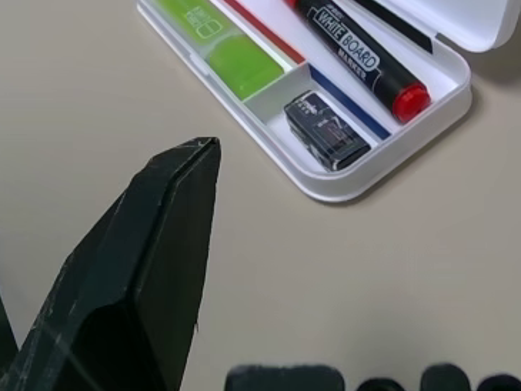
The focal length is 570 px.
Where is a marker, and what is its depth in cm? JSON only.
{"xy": [383, 74], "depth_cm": 23.1}
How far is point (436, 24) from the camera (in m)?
0.244
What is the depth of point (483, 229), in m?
0.199
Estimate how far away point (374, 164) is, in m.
0.213
